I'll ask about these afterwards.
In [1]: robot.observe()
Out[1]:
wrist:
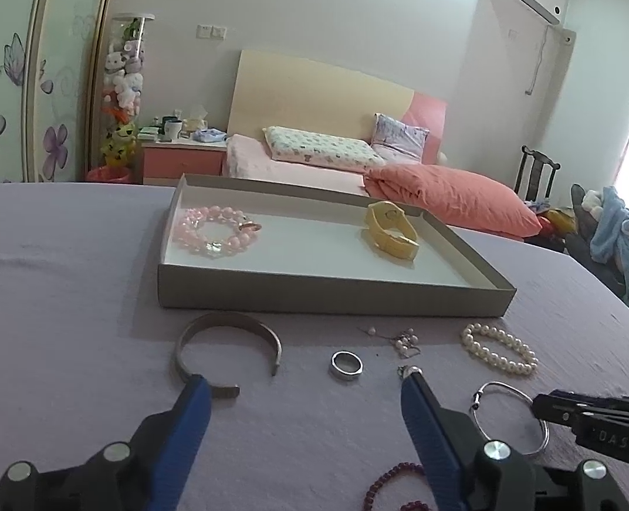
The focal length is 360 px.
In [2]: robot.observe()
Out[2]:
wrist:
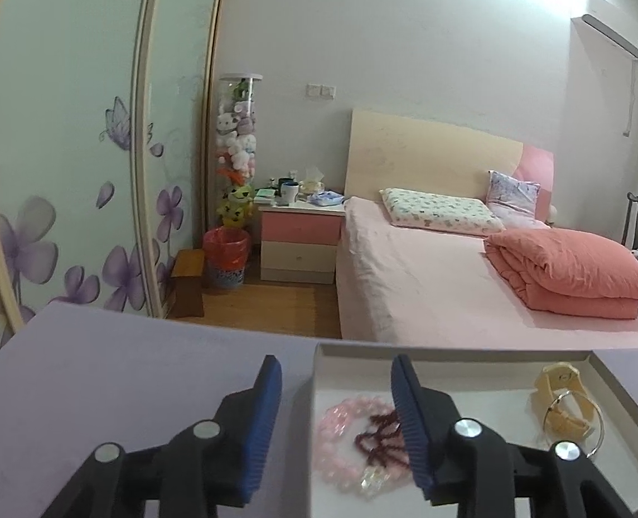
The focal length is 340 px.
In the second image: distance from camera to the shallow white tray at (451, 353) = 0.298 m
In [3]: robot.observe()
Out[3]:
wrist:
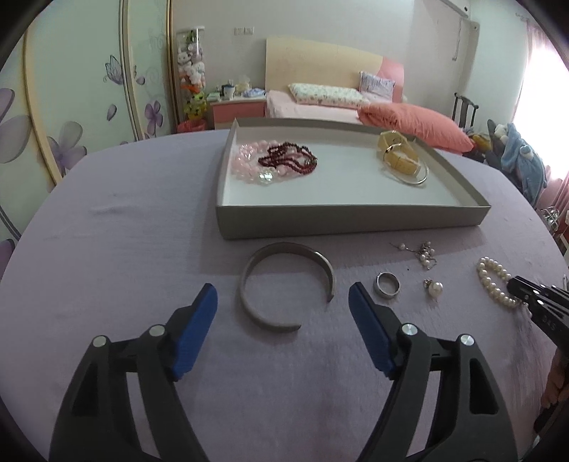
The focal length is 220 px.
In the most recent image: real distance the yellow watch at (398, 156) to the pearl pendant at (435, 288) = 0.196 m
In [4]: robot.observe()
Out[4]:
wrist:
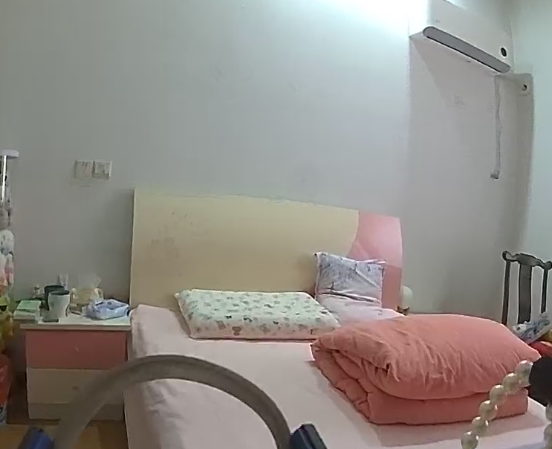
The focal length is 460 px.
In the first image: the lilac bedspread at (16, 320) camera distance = 0.181 m
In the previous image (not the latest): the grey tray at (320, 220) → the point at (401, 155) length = 0.212 m
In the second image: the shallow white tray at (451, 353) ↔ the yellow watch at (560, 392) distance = 0.122 m
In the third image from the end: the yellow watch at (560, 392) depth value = 0.252 m
